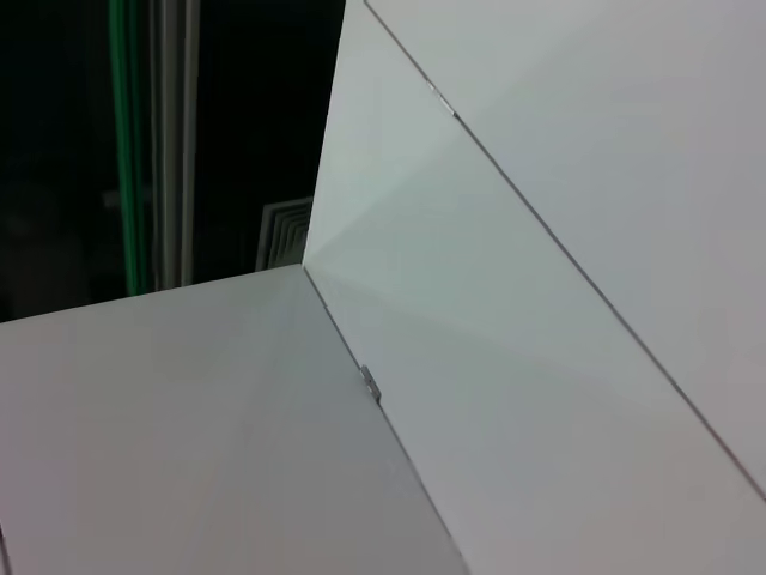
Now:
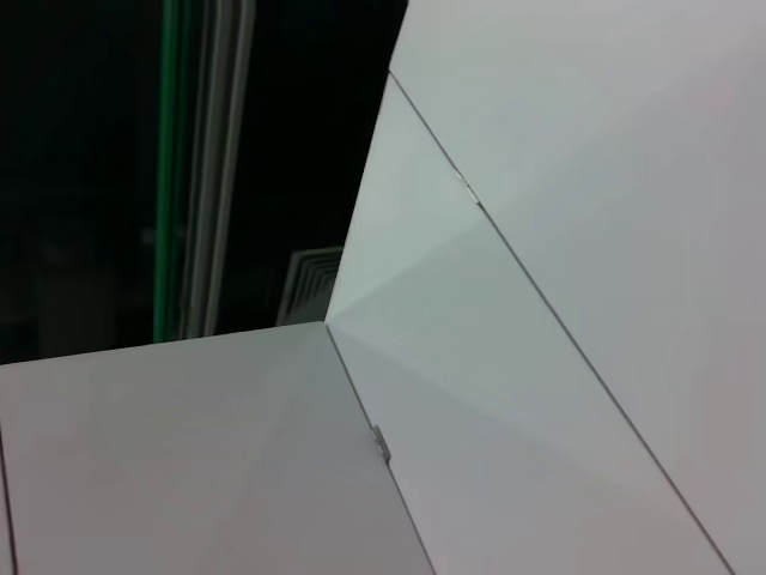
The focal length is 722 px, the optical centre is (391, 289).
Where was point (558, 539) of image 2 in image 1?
[561, 459]
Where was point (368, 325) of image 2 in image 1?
[347, 262]
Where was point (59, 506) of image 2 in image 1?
[38, 471]
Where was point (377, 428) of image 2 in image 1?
[365, 368]
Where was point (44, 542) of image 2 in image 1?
[26, 508]
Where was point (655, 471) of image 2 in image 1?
[662, 378]
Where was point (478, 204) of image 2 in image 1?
[454, 115]
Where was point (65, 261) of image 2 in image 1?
[28, 231]
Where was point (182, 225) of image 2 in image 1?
[147, 185]
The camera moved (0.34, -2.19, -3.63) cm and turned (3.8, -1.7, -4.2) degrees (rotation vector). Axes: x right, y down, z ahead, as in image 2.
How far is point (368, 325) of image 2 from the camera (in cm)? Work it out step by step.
In image 1: (347, 262)
Lens distortion: small
Without the rotation = (347, 262) rotated by (-3.8, 1.7, 4.2) degrees = (369, 308)
Shift in y = 308 - 325 = -17 px
Pixels from centre = 308 - 289 = 19 px
Depth = (focal length × move down - pixels from centre × move ahead) / shift = (722 × (-2.19) - 19 × (-3.63)) / (-17) = (-1581.18 - (-68.97)) / (-17) = -1512.21 / (-17) = 89.0 cm
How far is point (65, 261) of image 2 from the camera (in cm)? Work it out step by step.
In image 1: (28, 231)
Lens distortion: small
Without the rotation = (28, 231) rotated by (-3.8, 1.7, 4.2) degrees = (59, 254)
Shift in y = 254 - 261 = -7 px, too small to triangulate
Depth ≈ 249.8 cm
